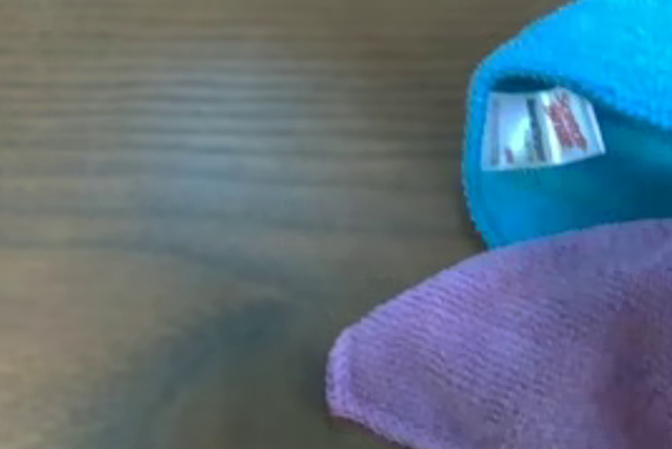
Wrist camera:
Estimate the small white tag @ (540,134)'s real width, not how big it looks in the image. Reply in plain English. Around 27 millimetres across.
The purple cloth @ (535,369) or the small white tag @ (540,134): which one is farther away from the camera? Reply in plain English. The small white tag, I'd say.
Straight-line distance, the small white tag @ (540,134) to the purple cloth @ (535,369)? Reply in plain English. My estimate is 69 millimetres.
